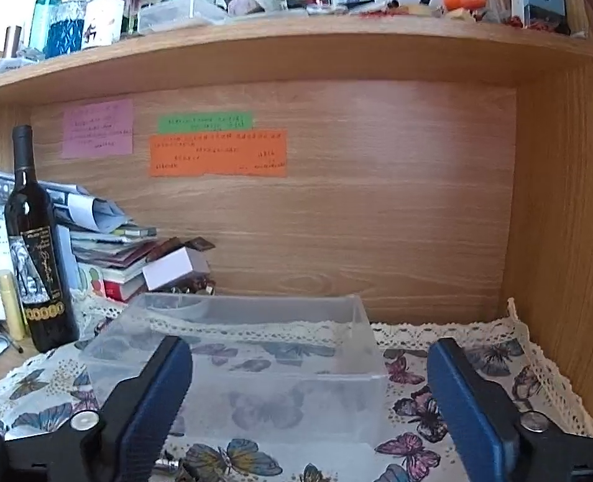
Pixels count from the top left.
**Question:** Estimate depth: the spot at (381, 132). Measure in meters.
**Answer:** Somewhere near 0.477 meters.

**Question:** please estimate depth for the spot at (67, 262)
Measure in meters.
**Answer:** I'd estimate 0.439 meters.

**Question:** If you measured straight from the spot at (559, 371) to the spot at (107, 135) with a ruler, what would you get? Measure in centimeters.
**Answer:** Looks like 66.7 centimeters.

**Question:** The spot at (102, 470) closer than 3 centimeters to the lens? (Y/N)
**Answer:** N

